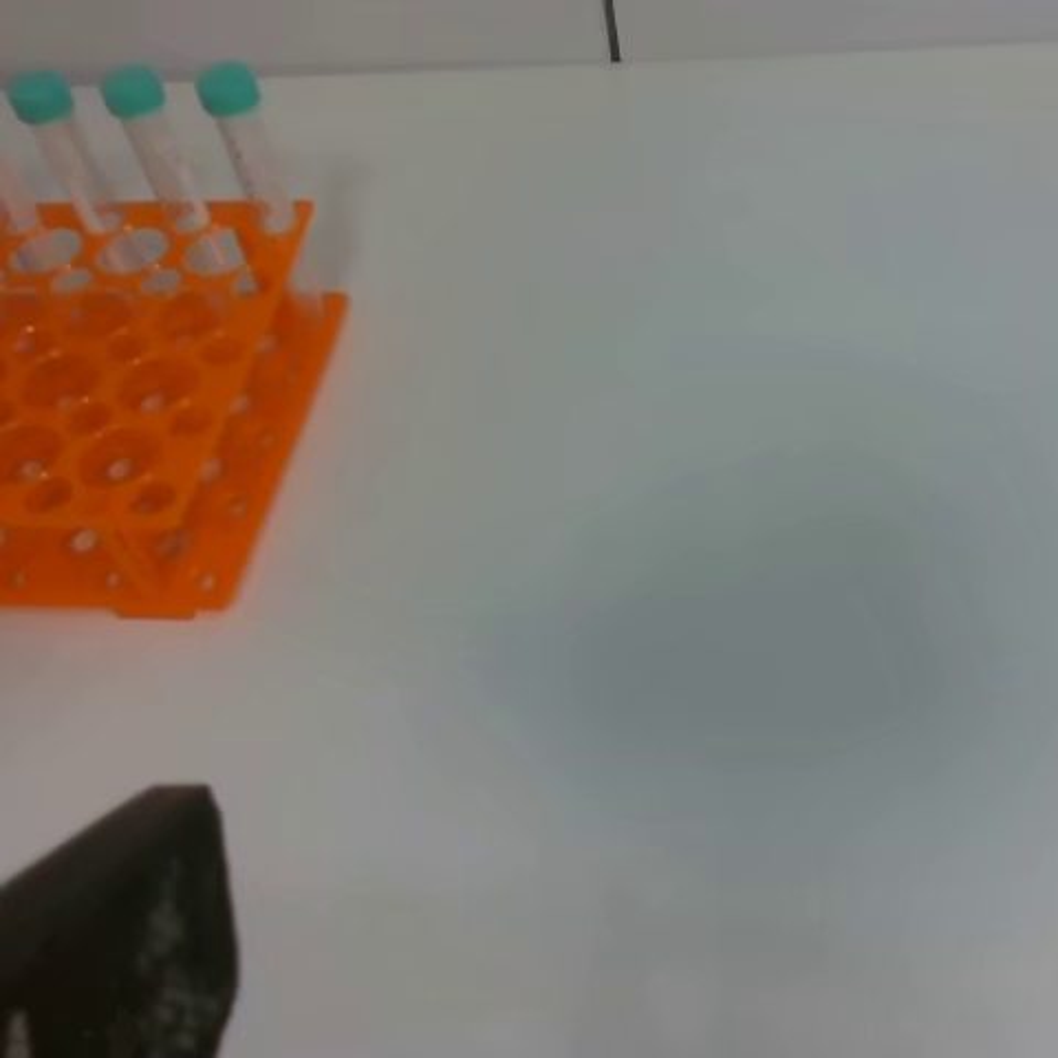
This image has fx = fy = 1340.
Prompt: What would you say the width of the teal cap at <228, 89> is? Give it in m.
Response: About 0.019 meters.

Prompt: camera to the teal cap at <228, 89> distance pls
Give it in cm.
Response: The camera is 46.8 centimeters from the teal cap at <228, 89>.

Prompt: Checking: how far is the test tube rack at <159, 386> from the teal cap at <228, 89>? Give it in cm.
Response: Close to 10.6 centimeters.

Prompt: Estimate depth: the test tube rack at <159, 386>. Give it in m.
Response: Maybe 0.474 meters.

